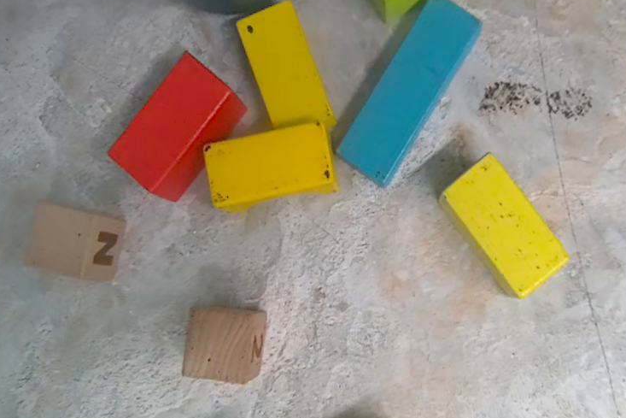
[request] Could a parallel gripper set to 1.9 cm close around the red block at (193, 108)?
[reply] no
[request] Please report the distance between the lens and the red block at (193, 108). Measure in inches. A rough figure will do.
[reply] about 10 in
